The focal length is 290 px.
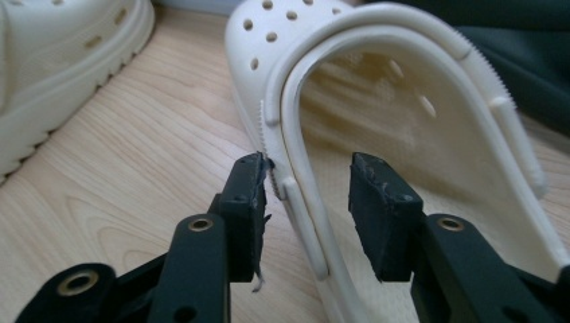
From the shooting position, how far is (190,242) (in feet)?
0.209

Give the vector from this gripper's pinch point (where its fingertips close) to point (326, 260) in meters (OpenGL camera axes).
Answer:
(0.007, -0.032, -0.001)

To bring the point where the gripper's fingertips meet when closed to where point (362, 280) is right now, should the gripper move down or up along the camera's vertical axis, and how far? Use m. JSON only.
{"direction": "down", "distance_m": 0.054}

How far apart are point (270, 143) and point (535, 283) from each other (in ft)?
0.241

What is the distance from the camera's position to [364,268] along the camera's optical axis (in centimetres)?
15.1

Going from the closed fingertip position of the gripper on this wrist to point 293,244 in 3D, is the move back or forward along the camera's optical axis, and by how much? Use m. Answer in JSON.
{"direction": "forward", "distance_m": 0.055}

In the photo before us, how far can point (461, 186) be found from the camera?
0.145m

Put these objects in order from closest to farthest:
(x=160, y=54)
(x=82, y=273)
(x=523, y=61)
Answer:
(x=82, y=273), (x=523, y=61), (x=160, y=54)

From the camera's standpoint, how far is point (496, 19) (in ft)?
0.552

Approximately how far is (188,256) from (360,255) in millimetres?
117

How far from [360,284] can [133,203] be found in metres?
0.158

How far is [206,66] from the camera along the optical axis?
0.854 feet

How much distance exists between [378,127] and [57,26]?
0.262 m

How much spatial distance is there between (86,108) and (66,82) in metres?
0.026

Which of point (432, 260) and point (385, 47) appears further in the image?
point (385, 47)

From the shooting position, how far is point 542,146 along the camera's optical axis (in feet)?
0.545

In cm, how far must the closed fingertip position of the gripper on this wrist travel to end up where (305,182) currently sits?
0.3

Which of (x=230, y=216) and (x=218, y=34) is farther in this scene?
(x=218, y=34)

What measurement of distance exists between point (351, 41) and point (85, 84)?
266 mm

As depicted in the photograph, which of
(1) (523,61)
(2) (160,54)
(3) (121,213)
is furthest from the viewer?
(2) (160,54)

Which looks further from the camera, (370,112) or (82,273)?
(370,112)

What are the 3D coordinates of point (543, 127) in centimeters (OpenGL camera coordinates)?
(15.3, 2.0, -17.1)

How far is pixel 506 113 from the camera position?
0.103 meters

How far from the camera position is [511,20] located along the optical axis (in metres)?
0.164

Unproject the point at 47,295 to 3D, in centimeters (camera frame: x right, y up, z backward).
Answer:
(-4.3, -2.4, -5.2)

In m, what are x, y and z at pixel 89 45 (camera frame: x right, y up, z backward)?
(-0.172, 0.103, -0.256)

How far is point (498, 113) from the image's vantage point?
0.105 m
